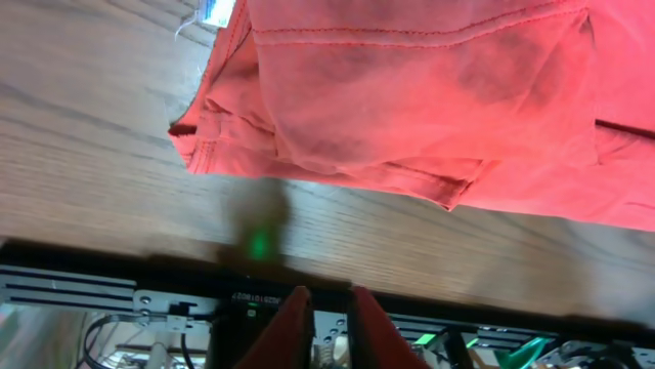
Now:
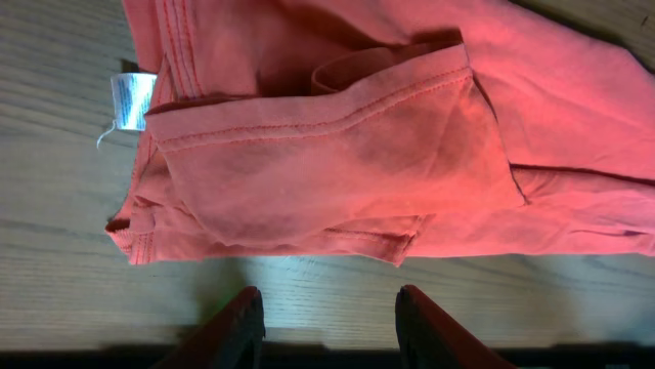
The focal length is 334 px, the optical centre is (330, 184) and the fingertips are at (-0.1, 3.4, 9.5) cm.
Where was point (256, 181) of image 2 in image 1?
[345, 93]
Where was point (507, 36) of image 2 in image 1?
out of view
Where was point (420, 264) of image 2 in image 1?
[465, 214]
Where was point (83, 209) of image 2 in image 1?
[147, 109]
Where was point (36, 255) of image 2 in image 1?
[96, 152]
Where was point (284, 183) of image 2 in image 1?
[370, 100]
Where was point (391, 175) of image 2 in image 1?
[482, 107]
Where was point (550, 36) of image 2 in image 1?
out of view
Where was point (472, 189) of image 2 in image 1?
[551, 138]
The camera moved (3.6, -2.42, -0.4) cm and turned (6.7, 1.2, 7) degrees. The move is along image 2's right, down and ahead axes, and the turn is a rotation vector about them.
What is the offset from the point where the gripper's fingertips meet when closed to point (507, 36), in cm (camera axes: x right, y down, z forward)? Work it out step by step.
Match in image 1: out of view, so can't triangulate
Estimated depth ≈ 18.6 cm
Right of the camera ≈ 10.0 cm
Down from the camera ≈ -8.4 cm
Offset = (right, down, depth) - fingertips = (10.0, -8.4, 18.6) - (-0.1, 3.4, 9.5) = (10.1, -11.8, 9.1) cm
Between the fingers? no
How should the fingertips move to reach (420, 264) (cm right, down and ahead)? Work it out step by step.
Match in image 1: (465, 214)
Lens distortion: small
With the camera's turn undone = (465, 214) rotated by (-6.7, -1.2, -7) degrees = (464, 237)
Parallax in x = 464 - 420 = 44 px
Pixels from centre = 464 - 330 = 134 px
Depth = (focal length * move right - pixels from centre * move ahead) / parallax = (334 * 3.6 - 134 * (-0.4)) / 44 = (1202.4 - (-53.6)) / 44 = 1256 / 44 = 28.5 cm
Right of the camera = (x - centre x) * depth / focal length = (420 - 330) * 28.5 / 334 = 7.7 cm
Down from the camera = (y - centre y) * depth / focal length = (264 - 184) * 28.5 / 334 = 6.8 cm
Offset = (right, down, depth) - fingertips = (7.7, 6.8, 28.5) - (-0.1, 3.4, 9.5) = (7.8, 3.4, 19.0) cm
Between the fingers? no
